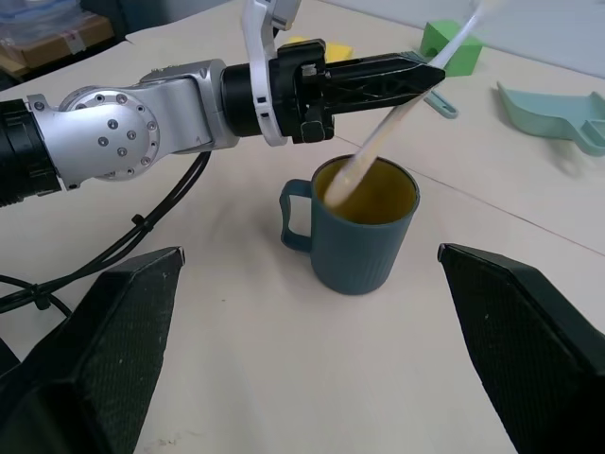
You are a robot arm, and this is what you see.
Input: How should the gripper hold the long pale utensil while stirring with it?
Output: Firmly, without squeezing too hard
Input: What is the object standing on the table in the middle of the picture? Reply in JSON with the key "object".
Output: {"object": "mug"}
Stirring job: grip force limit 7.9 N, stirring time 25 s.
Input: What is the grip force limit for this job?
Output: The grip force limit is 7.9 N.
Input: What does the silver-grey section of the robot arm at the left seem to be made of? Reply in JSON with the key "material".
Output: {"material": "metal"}
Input: Check whether the distance from the camera to the mug at pixel 364,228 exceeds 100 mm. (Y/N)
Output: Y.
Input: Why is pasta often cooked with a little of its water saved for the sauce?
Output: Its starch thickens and binds the sauce
